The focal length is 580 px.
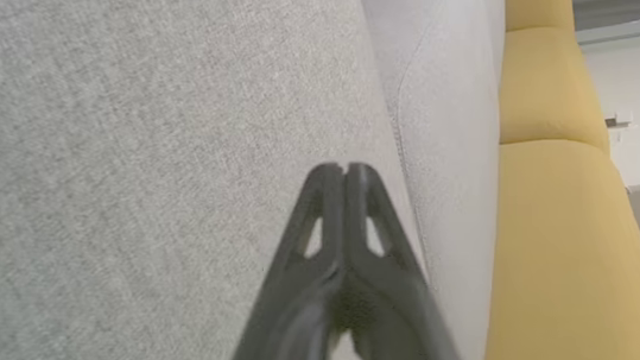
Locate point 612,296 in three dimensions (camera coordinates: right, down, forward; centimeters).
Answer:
(54.3, 21.6, 107.1)

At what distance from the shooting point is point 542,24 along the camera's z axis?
2640mm

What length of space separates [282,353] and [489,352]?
104.1 centimetres

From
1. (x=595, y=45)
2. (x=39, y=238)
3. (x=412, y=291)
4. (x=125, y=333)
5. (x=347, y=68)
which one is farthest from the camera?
(x=595, y=45)

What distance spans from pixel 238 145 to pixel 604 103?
261.5 centimetres

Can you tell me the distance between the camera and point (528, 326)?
1051mm

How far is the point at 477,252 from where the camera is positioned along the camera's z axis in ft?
2.951

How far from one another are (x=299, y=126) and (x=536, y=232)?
1.153m

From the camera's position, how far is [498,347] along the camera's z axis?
1.028 meters

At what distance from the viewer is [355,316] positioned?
7.6 centimetres

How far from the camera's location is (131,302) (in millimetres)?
167

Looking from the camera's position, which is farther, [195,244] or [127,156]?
[195,244]

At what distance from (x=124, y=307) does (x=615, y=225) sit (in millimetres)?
1329

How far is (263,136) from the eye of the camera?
0.236 meters

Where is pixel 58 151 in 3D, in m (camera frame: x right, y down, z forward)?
(-0.066, -0.007, 0.147)

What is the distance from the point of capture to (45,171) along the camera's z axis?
14.4 cm

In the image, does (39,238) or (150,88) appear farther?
(150,88)

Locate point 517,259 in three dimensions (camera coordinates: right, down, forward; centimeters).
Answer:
(41.8, 16.8, 122.9)

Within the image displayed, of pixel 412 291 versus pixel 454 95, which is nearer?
pixel 412 291

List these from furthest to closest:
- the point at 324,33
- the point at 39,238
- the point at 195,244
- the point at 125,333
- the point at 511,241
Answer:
the point at 511,241 > the point at 324,33 > the point at 195,244 > the point at 125,333 > the point at 39,238

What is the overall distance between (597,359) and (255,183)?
3.011 ft

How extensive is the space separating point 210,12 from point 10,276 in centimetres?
11.6

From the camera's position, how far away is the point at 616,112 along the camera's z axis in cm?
238.6
